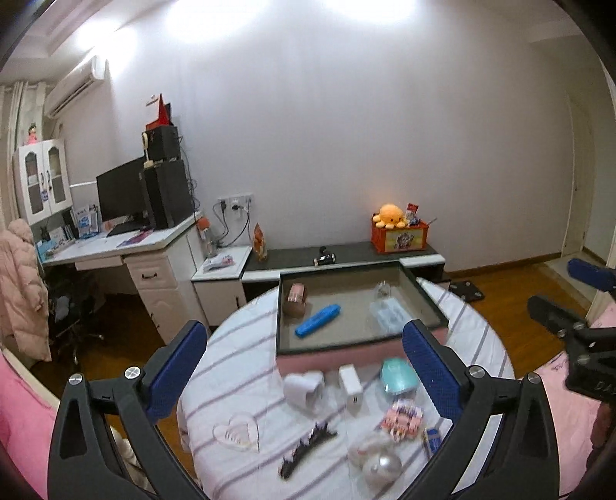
Which has the lower depth value, the spot at (223, 232) or the spot at (192, 355)?
=> The spot at (192, 355)
Where along the depth axis is the spot at (280, 241), counting from the camera (cm)? Spell it out.
=> One hundred fifty-seven centimetres
Tell me the depth offset from the spot at (477, 394) to the spot at (491, 209). (Unit: cm) Spell it out.
=> One hundred forty centimetres
For this image, determine the depth of the spot at (255, 113). (Unit: cm) Spell it out.
=> One hundred twenty-four centimetres
Quick one: depth of the spot at (303, 52) (cm)? Spell it out.
=> One hundred six centimetres
How far apart are the spot at (477, 394) and the spot at (255, 113) in real space, point to point (cm)? Spell it out.
=> One hundred fifty-two centimetres
Now find how far the spot at (280, 241) is from the spot at (192, 355). (Unit: cm) Spell it out.
=> One hundred forty-nine centimetres
